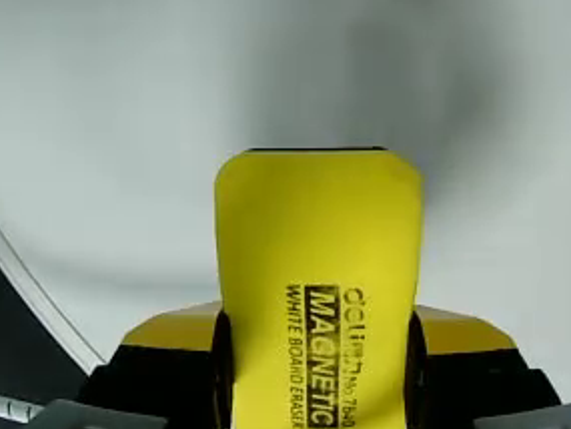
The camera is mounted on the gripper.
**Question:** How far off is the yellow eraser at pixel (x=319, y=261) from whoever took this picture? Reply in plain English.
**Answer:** Depth: 9.4 centimetres.

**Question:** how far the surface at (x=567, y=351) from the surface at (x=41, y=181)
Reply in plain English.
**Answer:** roughly 27.0 centimetres

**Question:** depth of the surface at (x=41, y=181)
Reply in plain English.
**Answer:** The camera is 17.8 centimetres from the surface at (x=41, y=181).

